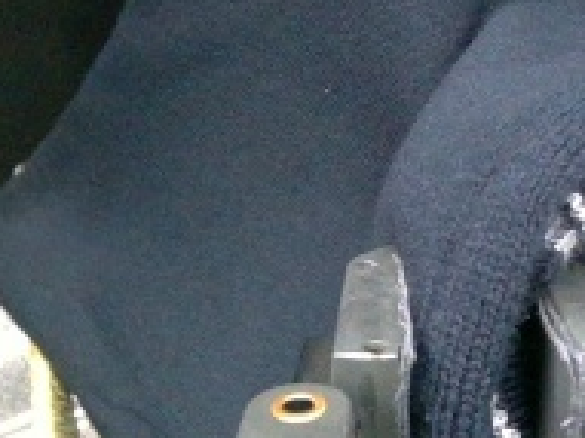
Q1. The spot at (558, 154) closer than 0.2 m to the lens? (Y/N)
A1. Y

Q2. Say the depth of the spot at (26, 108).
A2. 1.033 m

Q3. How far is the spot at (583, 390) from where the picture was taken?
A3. 0.066 m

